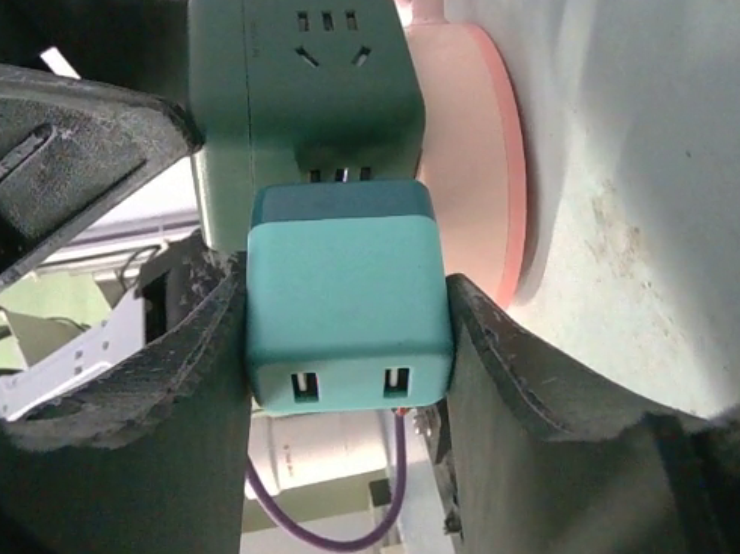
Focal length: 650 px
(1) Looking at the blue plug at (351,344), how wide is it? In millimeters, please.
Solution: 39mm
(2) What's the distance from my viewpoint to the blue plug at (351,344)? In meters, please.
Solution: 0.12m
